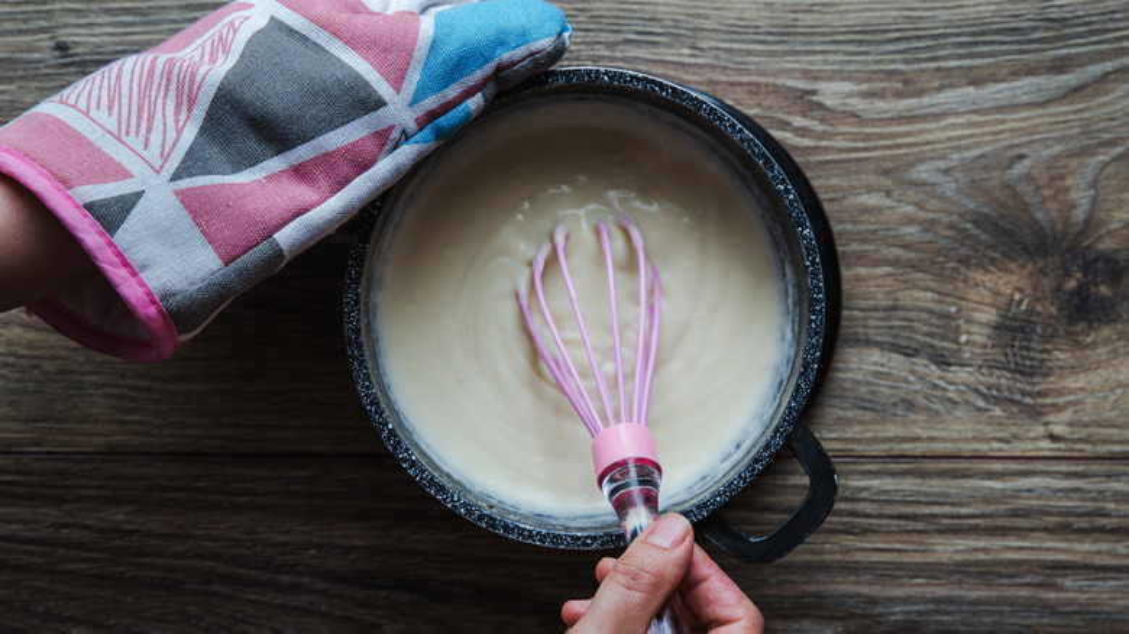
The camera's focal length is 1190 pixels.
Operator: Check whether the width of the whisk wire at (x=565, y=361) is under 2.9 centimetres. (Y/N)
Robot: N
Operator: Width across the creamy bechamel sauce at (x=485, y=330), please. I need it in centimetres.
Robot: I'd estimate 18.1 centimetres.
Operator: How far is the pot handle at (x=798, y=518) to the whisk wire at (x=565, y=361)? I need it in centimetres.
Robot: Around 11.6 centimetres.
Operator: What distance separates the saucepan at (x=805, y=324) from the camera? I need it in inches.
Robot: 18.8 inches from the camera.
